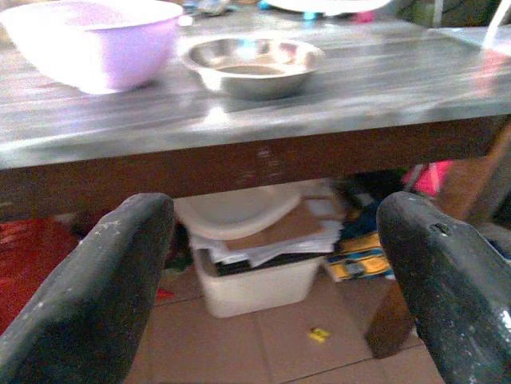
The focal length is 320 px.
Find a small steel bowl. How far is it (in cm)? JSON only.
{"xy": [245, 68], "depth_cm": 34.9}
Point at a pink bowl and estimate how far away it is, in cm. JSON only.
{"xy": [100, 47], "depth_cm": 25.5}
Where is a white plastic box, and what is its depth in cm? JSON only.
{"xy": [245, 292], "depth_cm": 83.5}
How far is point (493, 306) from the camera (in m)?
0.057
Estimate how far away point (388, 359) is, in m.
0.842
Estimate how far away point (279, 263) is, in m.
0.792
